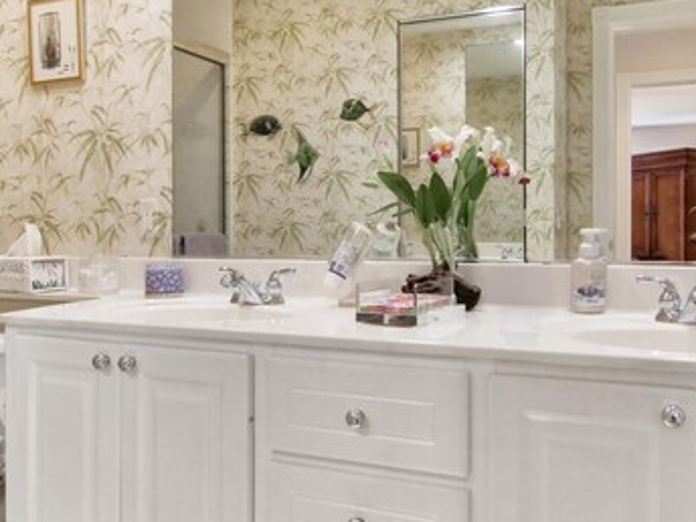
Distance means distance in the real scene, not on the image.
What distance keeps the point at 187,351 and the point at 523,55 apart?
1.04 metres

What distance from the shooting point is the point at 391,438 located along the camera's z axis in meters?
1.09

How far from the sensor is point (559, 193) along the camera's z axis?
4.83 feet

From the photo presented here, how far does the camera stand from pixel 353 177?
1.70 metres

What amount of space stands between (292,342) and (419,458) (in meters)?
0.30

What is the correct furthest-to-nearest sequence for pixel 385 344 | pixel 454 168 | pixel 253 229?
pixel 253 229 > pixel 454 168 > pixel 385 344

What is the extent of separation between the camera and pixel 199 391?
4.12ft

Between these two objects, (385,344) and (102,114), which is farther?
(102,114)

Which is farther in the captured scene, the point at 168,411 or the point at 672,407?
the point at 168,411

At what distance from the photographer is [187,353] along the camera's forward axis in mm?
1263

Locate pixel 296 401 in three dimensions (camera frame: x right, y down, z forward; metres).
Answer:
(-0.09, 0.25, 1.17)

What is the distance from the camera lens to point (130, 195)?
1965 millimetres

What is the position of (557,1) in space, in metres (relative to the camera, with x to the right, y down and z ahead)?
(0.51, -0.64, 1.45)

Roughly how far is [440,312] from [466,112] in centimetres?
56

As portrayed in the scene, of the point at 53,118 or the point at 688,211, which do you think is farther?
the point at 53,118

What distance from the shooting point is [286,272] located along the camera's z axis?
1.73 metres

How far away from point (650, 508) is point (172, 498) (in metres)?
0.88

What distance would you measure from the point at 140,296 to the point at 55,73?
804 mm

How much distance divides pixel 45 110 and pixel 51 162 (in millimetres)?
176

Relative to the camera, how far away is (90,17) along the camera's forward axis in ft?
6.48

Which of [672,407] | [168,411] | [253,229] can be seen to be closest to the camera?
[672,407]

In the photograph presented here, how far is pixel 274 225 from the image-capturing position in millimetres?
1793

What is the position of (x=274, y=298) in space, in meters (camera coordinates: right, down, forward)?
(-0.19, 0.09, 1.65)
